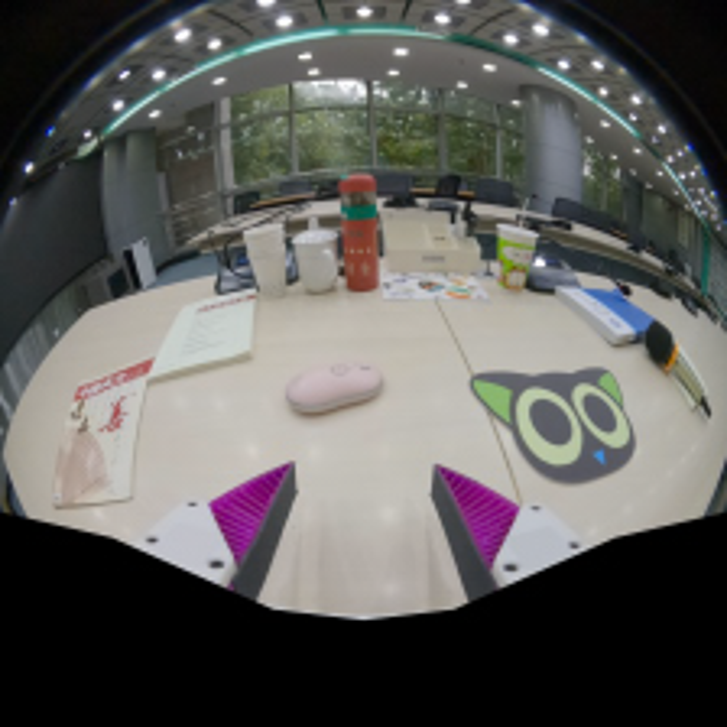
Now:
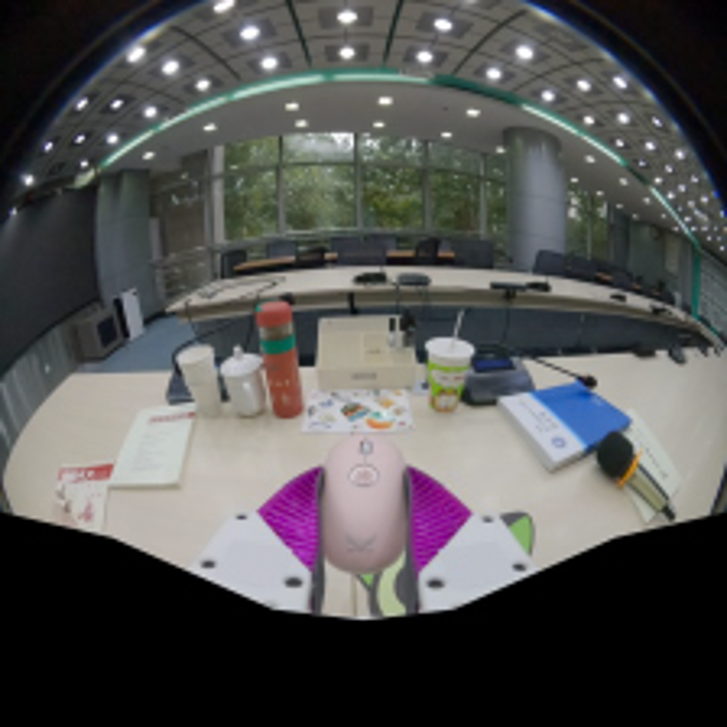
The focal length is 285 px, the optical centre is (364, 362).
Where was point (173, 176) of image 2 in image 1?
[178, 132]
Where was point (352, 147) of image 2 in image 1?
[363, 94]
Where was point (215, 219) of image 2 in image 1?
[225, 165]
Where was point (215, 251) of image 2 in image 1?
[226, 195]
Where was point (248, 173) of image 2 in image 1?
[255, 122]
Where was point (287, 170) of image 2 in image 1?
[299, 115]
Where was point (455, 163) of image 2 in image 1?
[468, 112]
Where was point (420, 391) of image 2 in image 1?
[484, 277]
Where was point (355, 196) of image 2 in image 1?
[368, 138]
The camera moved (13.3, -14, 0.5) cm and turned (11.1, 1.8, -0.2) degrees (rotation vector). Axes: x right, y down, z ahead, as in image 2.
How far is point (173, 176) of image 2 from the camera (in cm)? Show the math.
In image 1: (178, 132)
Lens distortion: too large to triangulate
Depth: about 350.1 cm
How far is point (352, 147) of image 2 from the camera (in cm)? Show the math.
In image 1: (363, 94)
Lens distortion: too large to triangulate
Depth: about 399.5 cm
